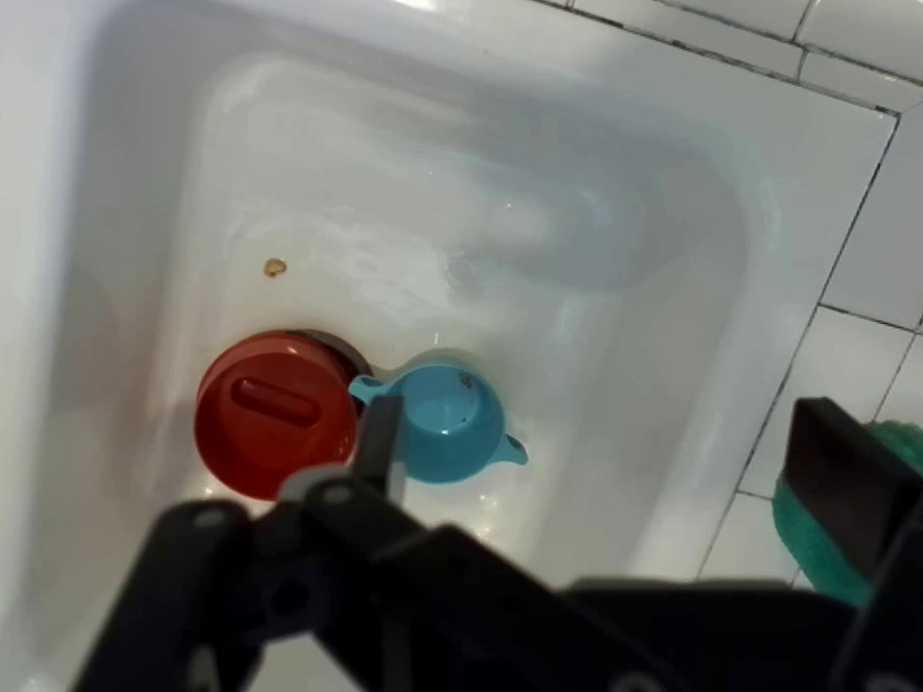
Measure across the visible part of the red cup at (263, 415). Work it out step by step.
Physical span ≈ 13.1 cm
Edge pixels: (198, 450), (346, 373)
Span in the image = √((346 - 198)² + (450 - 373)²) = 167 px
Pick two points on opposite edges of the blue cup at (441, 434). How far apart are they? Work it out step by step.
Physical span ≈ 9.5 cm
Edge pixels: (423, 365), (453, 481)
Span in the image = √((453 - 423)² + (481 - 365)²) = 120 px
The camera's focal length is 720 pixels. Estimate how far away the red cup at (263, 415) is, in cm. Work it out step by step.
Distance = focal length × physical span / span in the image = 720 × 13.1 / 167 = 56.5 cm
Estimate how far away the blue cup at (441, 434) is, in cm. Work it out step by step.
Distance = focal length × physical span / span in the image = 720 × 9.5 / 120 = 57.0 cm
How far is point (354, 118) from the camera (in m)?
0.515
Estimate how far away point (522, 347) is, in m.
0.577
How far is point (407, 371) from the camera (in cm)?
56.3
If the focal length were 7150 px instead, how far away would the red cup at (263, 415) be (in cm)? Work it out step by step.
Distance = focal length × physical span / span in the image = 7150 × 13.1 / 167 = 560.9 cm
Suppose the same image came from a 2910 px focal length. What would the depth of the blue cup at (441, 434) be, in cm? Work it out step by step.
Distance = focal length × physical span / span in the image = 2910 × 9.5 / 120 = 230.4 cm
